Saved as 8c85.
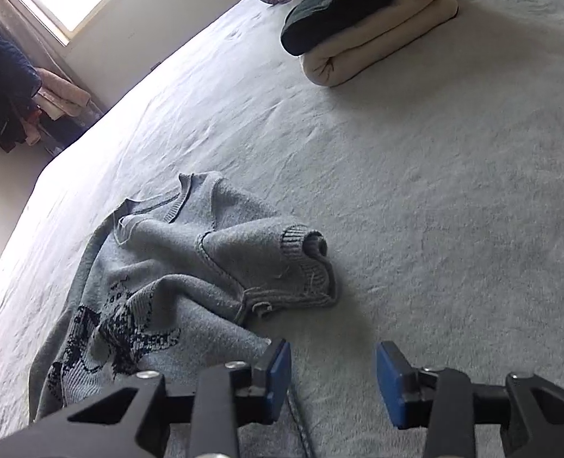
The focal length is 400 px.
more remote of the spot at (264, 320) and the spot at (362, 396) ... the spot at (264, 320)
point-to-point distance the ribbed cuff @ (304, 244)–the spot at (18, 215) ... 2.61 m
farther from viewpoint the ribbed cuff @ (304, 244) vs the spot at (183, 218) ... the spot at (183, 218)
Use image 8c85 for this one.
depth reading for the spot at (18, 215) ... 2.20 m
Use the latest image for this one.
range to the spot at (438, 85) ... 0.31 m
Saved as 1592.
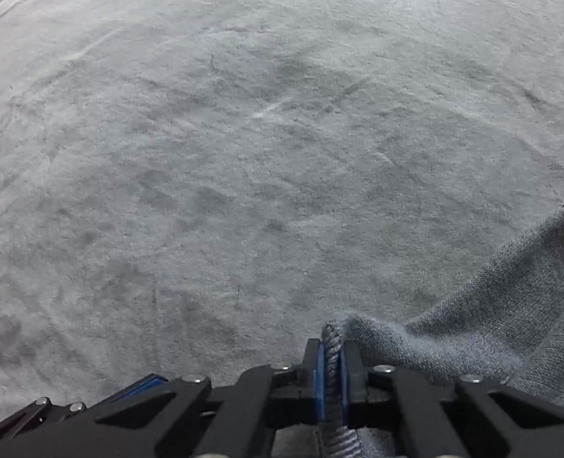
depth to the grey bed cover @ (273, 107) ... 0.26 m
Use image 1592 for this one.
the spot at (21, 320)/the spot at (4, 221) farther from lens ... the spot at (4, 221)
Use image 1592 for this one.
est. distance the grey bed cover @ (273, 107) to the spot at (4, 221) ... 0.21 m
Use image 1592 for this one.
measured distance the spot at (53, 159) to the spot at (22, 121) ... 0.08 m
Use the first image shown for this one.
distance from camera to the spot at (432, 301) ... 0.20 m
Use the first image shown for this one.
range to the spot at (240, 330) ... 0.24 m
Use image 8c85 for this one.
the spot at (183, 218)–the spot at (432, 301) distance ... 0.31 m
